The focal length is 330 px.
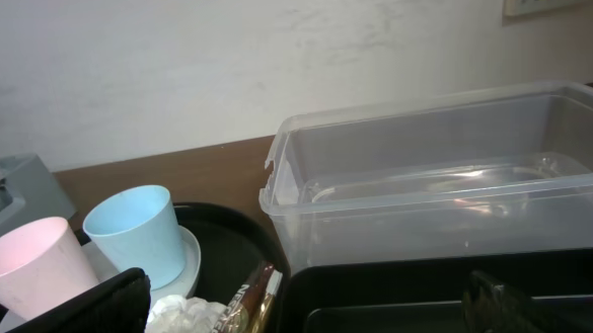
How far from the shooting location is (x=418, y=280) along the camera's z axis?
0.846 feet

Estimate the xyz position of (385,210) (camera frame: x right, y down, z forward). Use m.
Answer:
(0.066, 0.032, 0.242)

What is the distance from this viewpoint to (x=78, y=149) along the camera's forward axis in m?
0.662

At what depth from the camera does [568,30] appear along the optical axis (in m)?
0.539

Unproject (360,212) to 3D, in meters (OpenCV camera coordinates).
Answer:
(0.048, 0.034, 0.245)

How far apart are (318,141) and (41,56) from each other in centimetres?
52.6

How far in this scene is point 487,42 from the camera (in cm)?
55.0

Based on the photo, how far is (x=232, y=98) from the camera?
60.6 cm

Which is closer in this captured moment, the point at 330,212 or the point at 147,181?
the point at 330,212

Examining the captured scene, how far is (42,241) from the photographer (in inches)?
12.11

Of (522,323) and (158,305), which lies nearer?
(522,323)

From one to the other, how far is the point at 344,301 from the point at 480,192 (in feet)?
0.456

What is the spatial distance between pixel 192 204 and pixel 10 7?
465mm

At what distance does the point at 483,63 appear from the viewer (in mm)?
566

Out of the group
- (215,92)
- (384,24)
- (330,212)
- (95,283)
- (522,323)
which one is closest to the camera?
(522,323)

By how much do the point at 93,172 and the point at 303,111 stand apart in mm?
426

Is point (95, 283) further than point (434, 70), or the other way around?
point (434, 70)

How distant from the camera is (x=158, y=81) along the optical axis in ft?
1.943

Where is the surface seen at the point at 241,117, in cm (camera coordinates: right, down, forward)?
(-10.3, -9.2, 62.4)

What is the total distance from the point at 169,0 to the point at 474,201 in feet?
1.749

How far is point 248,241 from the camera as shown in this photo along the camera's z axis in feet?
1.211

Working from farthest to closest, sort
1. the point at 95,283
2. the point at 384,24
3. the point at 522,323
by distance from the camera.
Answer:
the point at 384,24, the point at 95,283, the point at 522,323

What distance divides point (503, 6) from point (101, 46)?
0.673m
